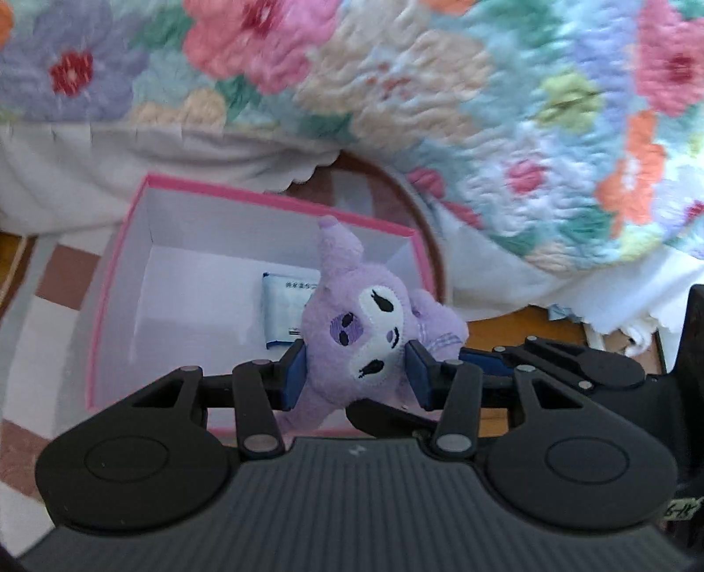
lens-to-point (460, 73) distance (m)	0.204
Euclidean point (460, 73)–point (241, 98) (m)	0.202
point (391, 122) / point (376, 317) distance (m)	0.199
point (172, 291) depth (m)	0.293
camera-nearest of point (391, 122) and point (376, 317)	point (376, 317)
